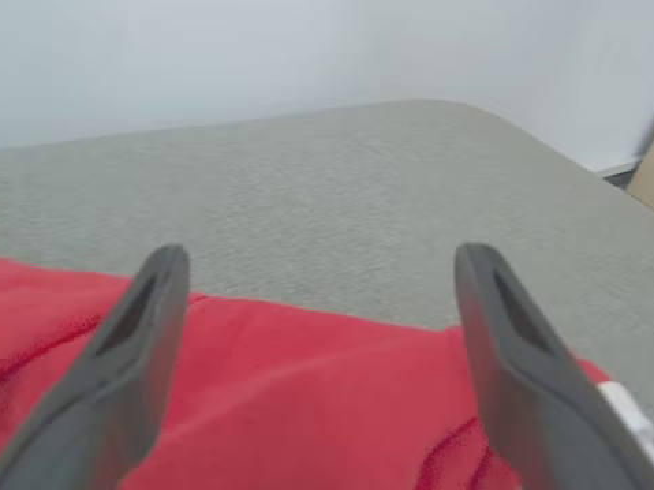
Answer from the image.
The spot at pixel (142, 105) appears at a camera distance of 592 mm.
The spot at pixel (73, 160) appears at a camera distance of 356 mm.
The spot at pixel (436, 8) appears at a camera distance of 740 mm.
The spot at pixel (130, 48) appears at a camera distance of 556 mm.
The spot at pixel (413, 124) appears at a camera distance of 540 mm.
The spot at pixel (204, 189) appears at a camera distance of 362 mm.
